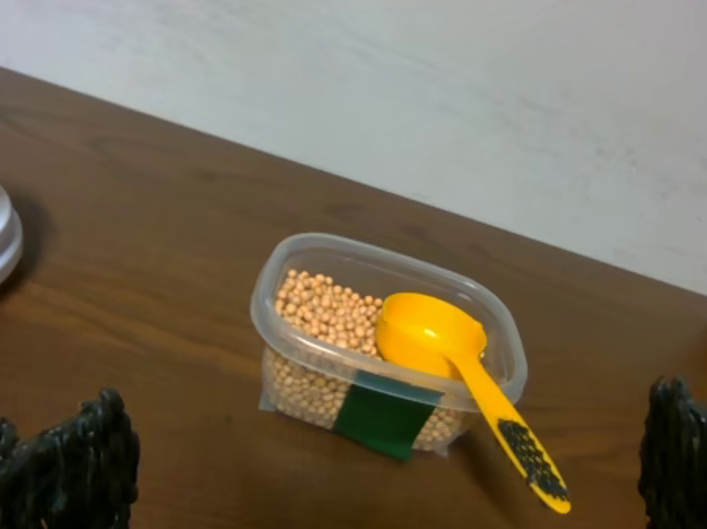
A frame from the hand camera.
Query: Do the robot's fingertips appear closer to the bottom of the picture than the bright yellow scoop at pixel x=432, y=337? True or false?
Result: True.
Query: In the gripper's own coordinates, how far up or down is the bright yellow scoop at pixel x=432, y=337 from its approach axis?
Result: 8.7 cm down.
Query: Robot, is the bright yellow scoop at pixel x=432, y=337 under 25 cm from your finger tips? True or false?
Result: True.
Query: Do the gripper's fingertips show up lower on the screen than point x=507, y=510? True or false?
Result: False.
